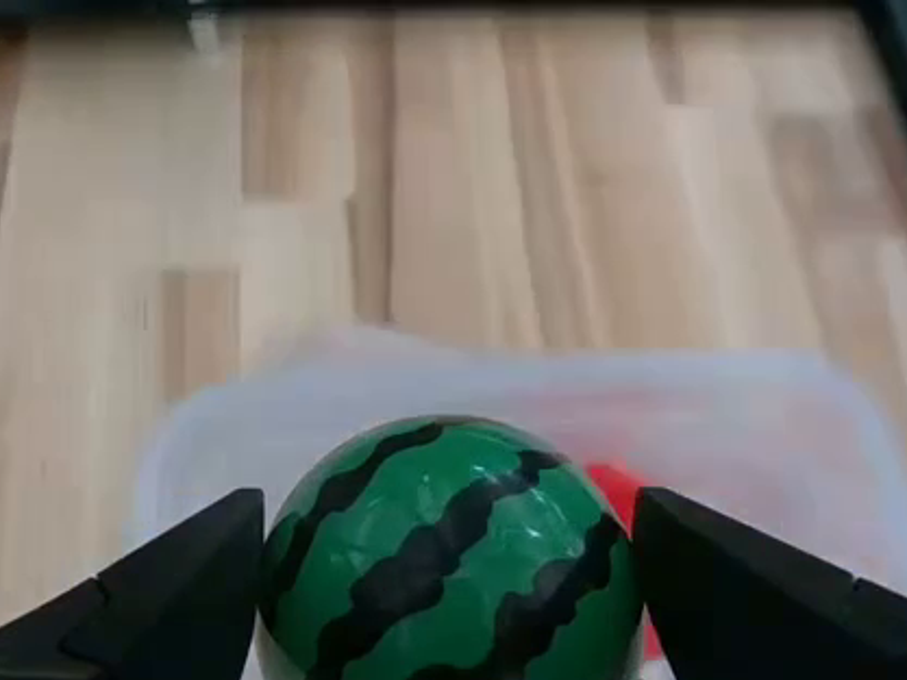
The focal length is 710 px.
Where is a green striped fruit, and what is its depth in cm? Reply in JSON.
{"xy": [451, 600], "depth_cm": 8.8}
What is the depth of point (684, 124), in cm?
30.8
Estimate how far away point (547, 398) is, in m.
0.255
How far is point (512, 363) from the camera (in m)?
0.259
